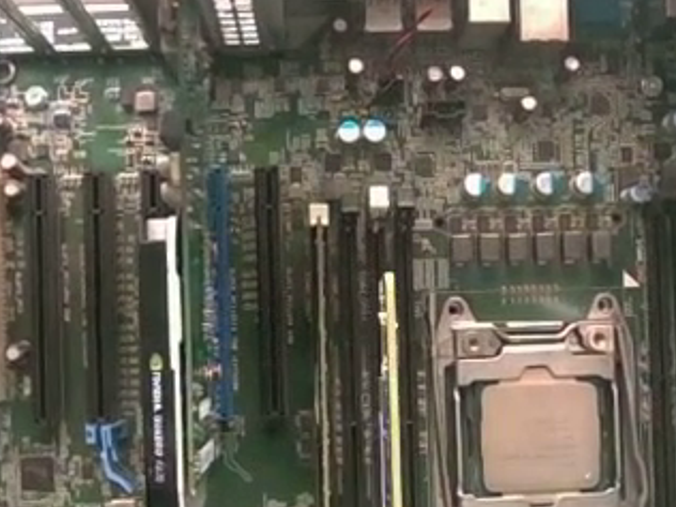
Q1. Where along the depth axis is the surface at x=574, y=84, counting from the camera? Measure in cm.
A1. 32.3

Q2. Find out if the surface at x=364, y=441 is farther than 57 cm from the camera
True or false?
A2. False

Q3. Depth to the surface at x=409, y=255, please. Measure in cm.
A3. 31.1

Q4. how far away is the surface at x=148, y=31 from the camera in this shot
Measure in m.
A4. 0.289

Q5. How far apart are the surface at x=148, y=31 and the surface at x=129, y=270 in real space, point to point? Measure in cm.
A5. 8.4

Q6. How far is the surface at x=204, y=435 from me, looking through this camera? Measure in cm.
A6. 25.8

